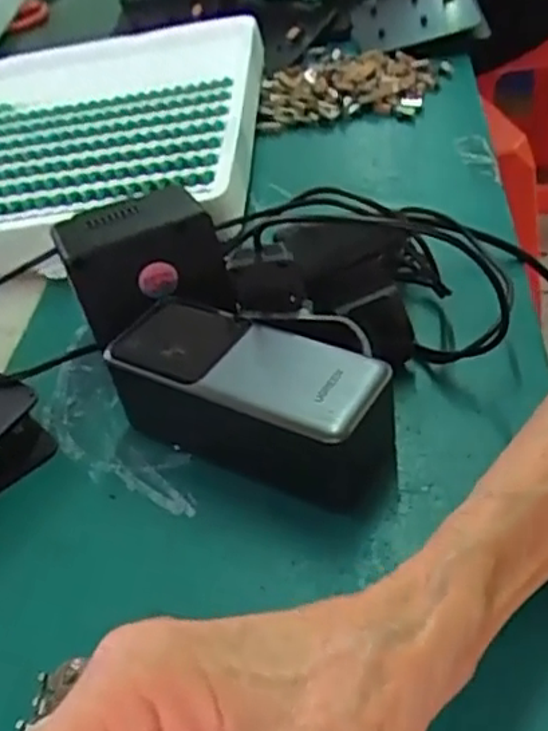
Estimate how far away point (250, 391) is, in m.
0.327
